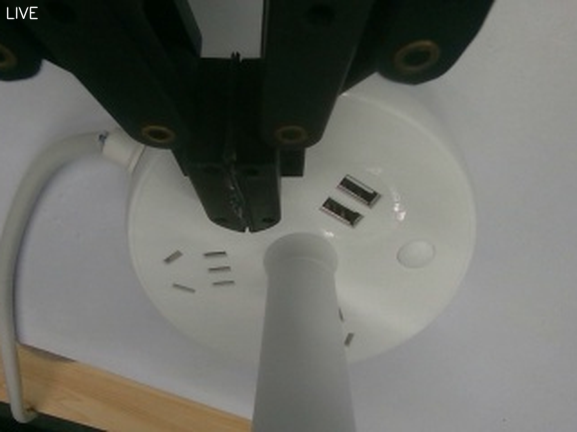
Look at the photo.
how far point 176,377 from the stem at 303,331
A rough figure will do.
15 centimetres

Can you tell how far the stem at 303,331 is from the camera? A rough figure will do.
10 centimetres

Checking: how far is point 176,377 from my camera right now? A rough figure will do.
21 centimetres

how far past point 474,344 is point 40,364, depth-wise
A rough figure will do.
4 centimetres

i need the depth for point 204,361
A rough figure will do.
20 centimetres

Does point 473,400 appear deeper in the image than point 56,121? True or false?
True

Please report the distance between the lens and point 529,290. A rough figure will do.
18 centimetres

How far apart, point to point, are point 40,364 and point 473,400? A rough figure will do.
26 centimetres

